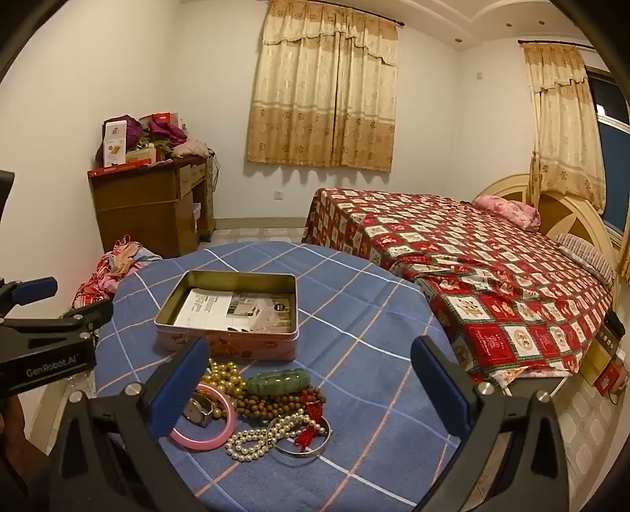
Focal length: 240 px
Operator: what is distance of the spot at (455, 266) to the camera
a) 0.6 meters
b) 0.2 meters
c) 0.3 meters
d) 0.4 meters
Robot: a) 0.6 meters
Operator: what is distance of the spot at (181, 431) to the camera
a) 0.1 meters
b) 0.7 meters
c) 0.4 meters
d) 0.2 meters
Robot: d) 0.2 meters
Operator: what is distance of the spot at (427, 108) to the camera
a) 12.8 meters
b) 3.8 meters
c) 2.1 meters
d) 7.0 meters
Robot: c) 2.1 meters
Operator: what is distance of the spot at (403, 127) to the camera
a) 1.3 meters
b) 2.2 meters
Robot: b) 2.2 meters
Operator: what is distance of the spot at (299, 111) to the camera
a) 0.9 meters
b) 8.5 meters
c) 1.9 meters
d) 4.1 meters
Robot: c) 1.9 meters
